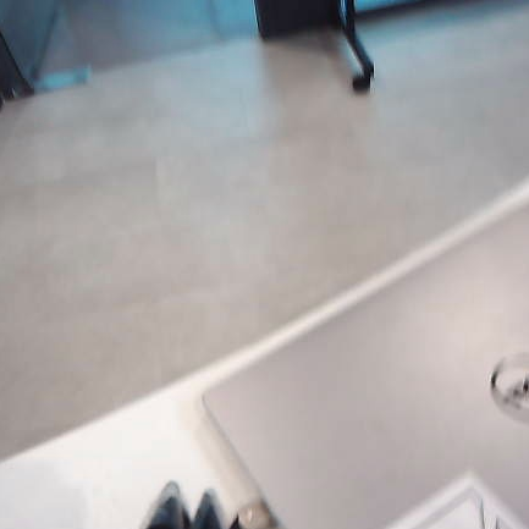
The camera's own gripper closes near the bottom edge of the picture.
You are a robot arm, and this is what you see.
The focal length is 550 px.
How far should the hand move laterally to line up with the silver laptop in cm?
Right 14.9 cm
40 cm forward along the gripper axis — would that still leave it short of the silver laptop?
No
